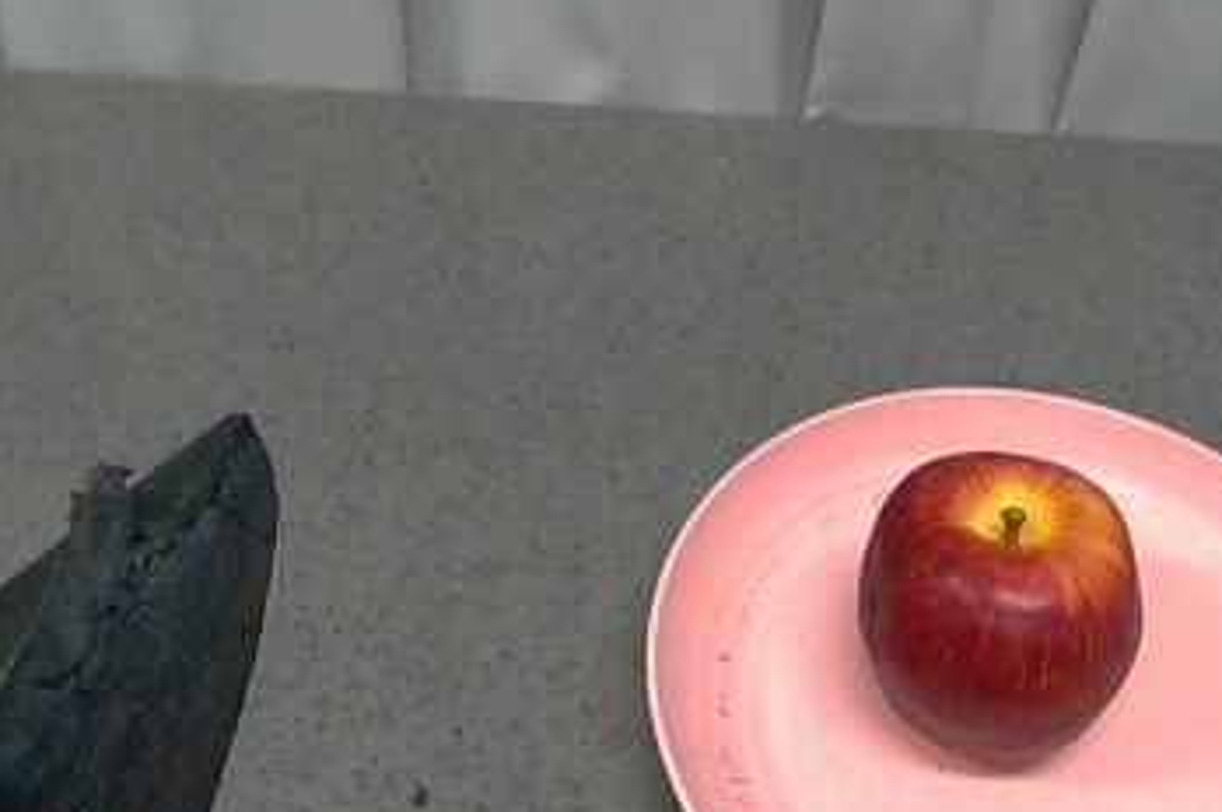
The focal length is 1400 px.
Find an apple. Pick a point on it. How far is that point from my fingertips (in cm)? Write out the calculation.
Where the fingertips would meet: at (853, 460), depth ≈ 10.2 cm
Apple: at (999, 603), depth ≈ 35.3 cm
Forward = object depth − fingertip depth = 35.3 − 10.2 = 25.1 cm
Right of the fingertips ≈ 6.3 cm
Down from the fingertips ≈ 8.2 cm
Distance = √(forward² + right² + down²) = √(25.1² + 6.3² + 8.2²) = 27.1 cm
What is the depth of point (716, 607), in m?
0.423
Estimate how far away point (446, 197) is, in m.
0.630
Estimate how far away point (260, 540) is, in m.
0.096
